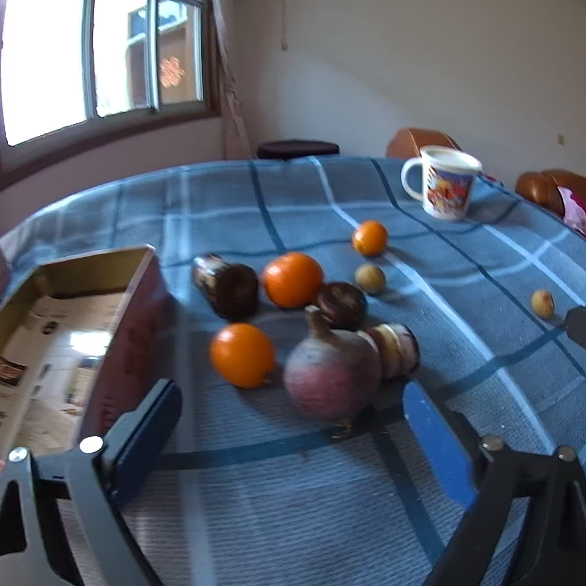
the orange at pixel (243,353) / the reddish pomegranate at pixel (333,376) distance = 55 millimeters.
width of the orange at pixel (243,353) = 39 millimeters.
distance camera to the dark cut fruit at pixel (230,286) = 211 millimeters.
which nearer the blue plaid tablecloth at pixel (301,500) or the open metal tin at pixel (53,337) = The blue plaid tablecloth.
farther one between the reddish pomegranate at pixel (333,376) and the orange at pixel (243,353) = The orange.
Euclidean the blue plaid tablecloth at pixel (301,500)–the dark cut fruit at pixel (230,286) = 149 millimeters.
